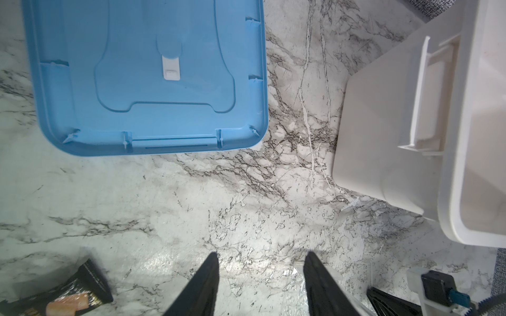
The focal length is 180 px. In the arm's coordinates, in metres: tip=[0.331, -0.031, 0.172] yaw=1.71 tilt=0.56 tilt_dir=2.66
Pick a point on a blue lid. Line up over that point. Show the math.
Blue lid: pixel (150, 73)
Spot straight below the gripper: (218, 198)
Gap right in the picture ≈ -0.080 m
Gap up in the picture ≈ 0.151 m
Picture right, in the arm's axes = (cos(yaw), sin(yaw)) = (cos(1.71), sin(1.71)) = (-0.139, 0.990)
Picture up, in the arm's axes = (-sin(yaw), cos(yaw)) = (-0.990, -0.139)
Move = gap right * picture right + gap up * picture up = -0.080 * (-0.139, 0.990) + 0.151 * (-0.990, -0.139) = (-0.138, -0.100) m
Goal = tip + move = (0.331, -0.031) + (-0.138, -0.100) = (0.193, -0.131) m
Length of the move = sqrt((-0.138)^2 + (-0.100)^2) = 0.170 m
Lined up before the move (within 0.02 m)? 0.170 >= 0.02, so no
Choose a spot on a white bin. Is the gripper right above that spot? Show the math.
White bin: pixel (420, 150)
Spot straight below the gripper: (218, 198)
Gap right in the picture ≈ 0.172 m
Gap up in the picture ≈ 0.059 m
Picture right, in the arm's axes = (cos(yaw), sin(yaw)) = (cos(1.71), sin(1.71)) = (-0.139, 0.990)
Picture up, in the arm's axes = (-sin(yaw), cos(yaw)) = (-0.990, -0.139)
Move = gap right * picture right + gap up * picture up = 0.172 * (-0.139, 0.990) + 0.059 * (-0.990, -0.139) = (-0.082, 0.162) m
Goal = tip + move = (0.331, -0.031) + (-0.082, 0.162) = (0.249, 0.131) m
Length of the move = sqrt((-0.082)^2 + 0.162^2) = 0.182 m
Lined up (within 0.02 m)? 0.182 >= 0.02, so no
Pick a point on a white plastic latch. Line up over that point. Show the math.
White plastic latch: pixel (171, 64)
Spot straight below the gripper: (218, 198)
Gap right in the picture ≈ -0.057 m
Gap up in the picture ≈ 0.163 m
Picture right, in the arm's axes = (cos(yaw), sin(yaw)) = (cos(1.71), sin(1.71)) = (-0.139, 0.990)
Picture up, in the arm's axes = (-sin(yaw), cos(yaw)) = (-0.990, -0.139)
Move = gap right * picture right + gap up * picture up = -0.057 * (-0.139, 0.990) + 0.163 * (-0.990, -0.139) = (-0.153, -0.079) m
Goal = tip + move = (0.331, -0.031) + (-0.153, -0.079) = (0.178, -0.110) m
Length of the move = sqrt((-0.153)^2 + (-0.079)^2) = 0.172 m
Lined up before the move (within 0.02 m)? 0.172 >= 0.02, so no
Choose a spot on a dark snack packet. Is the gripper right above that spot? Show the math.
Dark snack packet: pixel (83, 293)
Spot straight below the gripper: (218, 198)
Gap right in the picture ≈ -0.142 m
Gap up in the picture ≈ -0.078 m
Picture right, in the arm's axes = (cos(yaw), sin(yaw)) = (cos(1.71), sin(1.71)) = (-0.139, 0.990)
Picture up, in the arm's axes = (-sin(yaw), cos(yaw)) = (-0.990, -0.139)
Move = gap right * picture right + gap up * picture up = -0.142 * (-0.139, 0.990) + (-0.078) * (-0.990, -0.139) = (0.097, -0.130) m
Goal = tip + move = (0.331, -0.031) + (0.097, -0.130) = (0.428, -0.161) m
Length of the move = sqrt(0.097^2 + (-0.130)^2) = 0.162 m
Lined up (within 0.02 m)? 0.162 >= 0.02, so no
